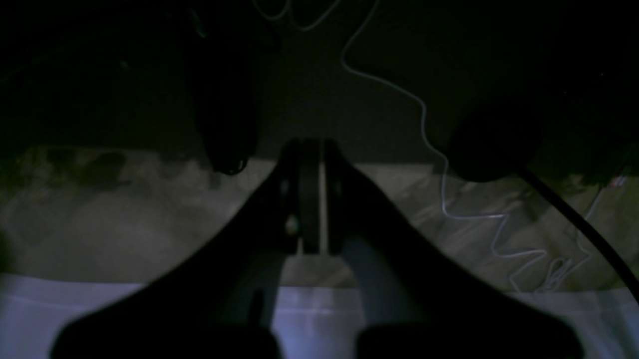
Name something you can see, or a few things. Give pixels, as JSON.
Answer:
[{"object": "thin white cable", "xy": [424, 114]}]

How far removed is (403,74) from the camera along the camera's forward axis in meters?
0.27
